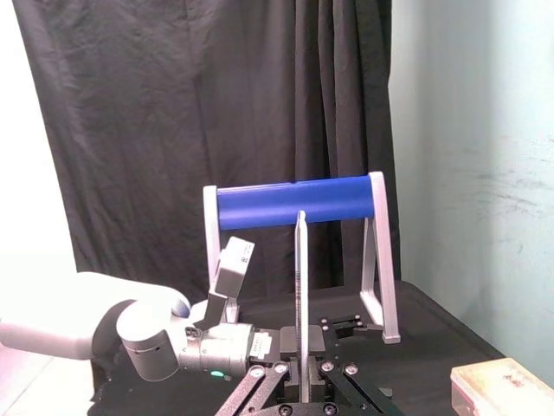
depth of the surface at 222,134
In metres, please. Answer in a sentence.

The depth of the surface at 222,134 is 1.225 metres.

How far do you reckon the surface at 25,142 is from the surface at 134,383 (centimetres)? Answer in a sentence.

Measured point to point, the surface at 25,142 and the surface at 134,383 are 124.0 centimetres apart.

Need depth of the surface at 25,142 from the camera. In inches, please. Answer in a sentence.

The distance from the camera to the surface at 25,142 is 52.3 inches.

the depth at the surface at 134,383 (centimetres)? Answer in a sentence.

Relative to the camera, the surface at 134,383 sits at a depth of 52.7 centimetres.

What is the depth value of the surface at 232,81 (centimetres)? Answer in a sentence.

Seen from the camera, the surface at 232,81 lies at a depth of 118.2 centimetres.

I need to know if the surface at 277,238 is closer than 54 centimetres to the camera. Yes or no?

no

